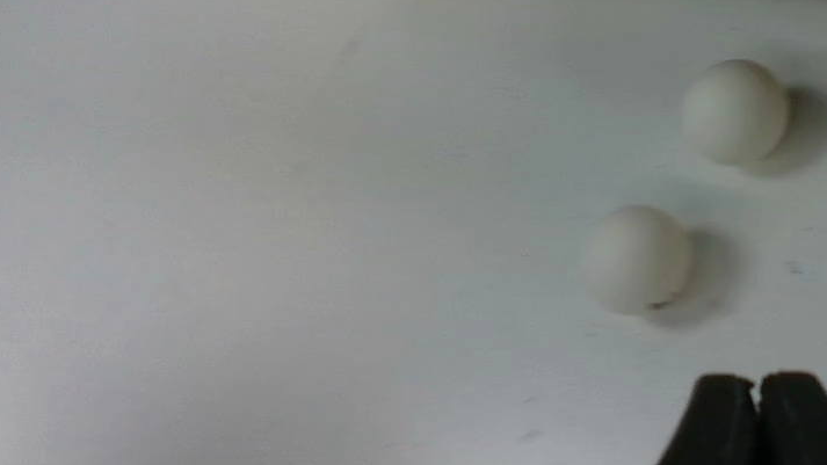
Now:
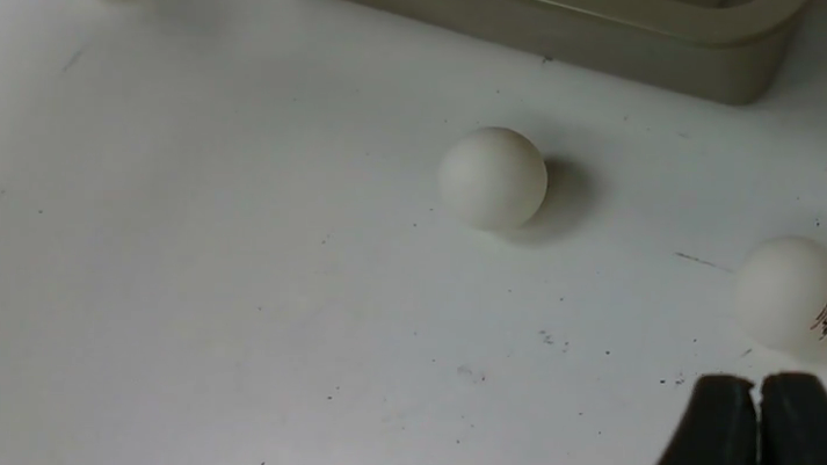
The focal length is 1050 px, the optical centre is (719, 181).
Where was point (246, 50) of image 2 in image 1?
[505, 16]
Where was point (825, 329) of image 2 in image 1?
out of view
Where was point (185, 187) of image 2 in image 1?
[461, 147]
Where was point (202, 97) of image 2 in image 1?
[470, 64]
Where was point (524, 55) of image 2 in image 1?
out of view
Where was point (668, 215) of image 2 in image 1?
out of view
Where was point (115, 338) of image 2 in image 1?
[412, 287]
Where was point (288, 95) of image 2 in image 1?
[543, 54]
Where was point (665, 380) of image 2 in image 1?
out of view
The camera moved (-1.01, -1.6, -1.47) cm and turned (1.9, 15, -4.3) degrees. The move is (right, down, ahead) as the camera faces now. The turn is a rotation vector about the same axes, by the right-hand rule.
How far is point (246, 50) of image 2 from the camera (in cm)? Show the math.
Same point in image 1: (505, 16)
Lens distortion: small
With the camera's turn undone = (505, 16) rotated by (-1.9, -15, 4.3) degrees = (211, 10)
Parallax in y = 10 - 50 = -40 px
Pixels from centre = 10 - 181 = -171 px
Depth = (focal length × move down - pixels from centre × move ahead) / parallax = (1050 × (-1.6) - (-171) × (-1.47)) / (-40) = (-1680 - 251.37) / (-40) = -1931.37 / (-40) = 48.3 cm
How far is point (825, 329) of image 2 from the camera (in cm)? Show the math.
Same point in image 1: out of view, so can't triangulate
Depth by eye ≈ 35.1 cm
